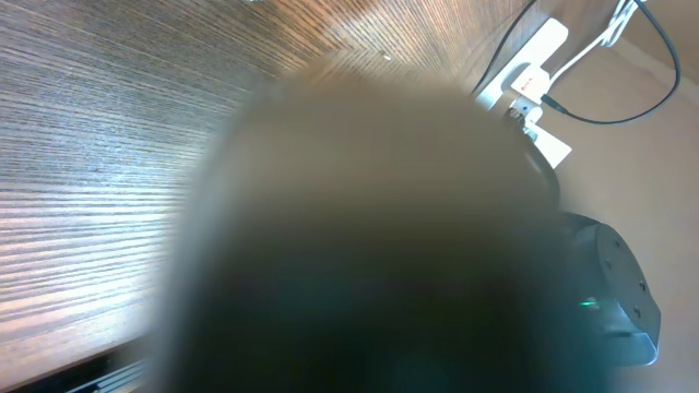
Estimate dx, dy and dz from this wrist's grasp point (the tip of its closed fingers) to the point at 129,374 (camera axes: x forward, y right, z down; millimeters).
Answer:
(256, -220, 144)

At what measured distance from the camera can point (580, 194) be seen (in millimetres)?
769

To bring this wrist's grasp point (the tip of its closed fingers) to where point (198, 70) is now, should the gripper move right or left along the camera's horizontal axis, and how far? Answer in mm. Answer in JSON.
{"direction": "left", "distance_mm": 73}

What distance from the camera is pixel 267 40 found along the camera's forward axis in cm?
18.5

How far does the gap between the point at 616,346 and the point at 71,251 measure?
0.304 meters

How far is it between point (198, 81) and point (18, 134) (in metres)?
0.075

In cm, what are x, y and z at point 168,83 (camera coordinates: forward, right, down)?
(16.6, -8.5, -5.4)

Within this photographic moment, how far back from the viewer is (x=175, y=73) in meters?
0.164

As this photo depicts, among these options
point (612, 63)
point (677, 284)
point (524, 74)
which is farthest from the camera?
point (612, 63)

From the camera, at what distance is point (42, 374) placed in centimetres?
28.4

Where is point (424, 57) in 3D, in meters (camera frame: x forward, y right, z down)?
(0.309, 0.065, -0.123)

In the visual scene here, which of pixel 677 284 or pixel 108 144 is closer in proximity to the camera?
pixel 108 144

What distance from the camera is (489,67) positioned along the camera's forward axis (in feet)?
1.406

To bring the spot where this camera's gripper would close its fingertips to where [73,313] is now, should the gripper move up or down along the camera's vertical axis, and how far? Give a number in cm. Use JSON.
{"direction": "down", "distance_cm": 4.9}

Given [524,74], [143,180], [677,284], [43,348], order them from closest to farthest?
[143,180] < [43,348] < [524,74] < [677,284]

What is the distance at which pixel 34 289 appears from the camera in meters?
0.208

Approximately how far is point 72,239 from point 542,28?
527mm

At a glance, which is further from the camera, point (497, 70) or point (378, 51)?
point (497, 70)

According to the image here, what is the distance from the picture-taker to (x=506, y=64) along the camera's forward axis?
462mm

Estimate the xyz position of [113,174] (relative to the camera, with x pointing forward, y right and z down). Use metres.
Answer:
(0.184, -0.124, -0.012)

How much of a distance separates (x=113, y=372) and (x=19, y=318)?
0.499 feet

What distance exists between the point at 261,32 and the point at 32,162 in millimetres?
118

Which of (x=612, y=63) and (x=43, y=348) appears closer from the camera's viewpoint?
(x=43, y=348)

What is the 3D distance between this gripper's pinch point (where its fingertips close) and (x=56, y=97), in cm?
14.3

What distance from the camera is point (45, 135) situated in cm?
14.6

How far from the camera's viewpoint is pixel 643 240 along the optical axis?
71.5 cm

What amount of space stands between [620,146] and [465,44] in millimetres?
612
